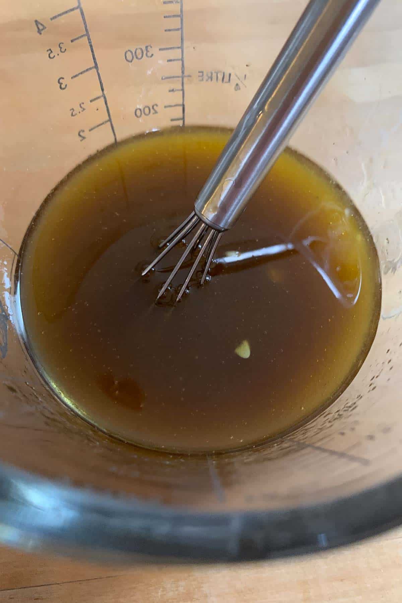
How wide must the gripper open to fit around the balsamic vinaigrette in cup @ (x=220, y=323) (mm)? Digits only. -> 85
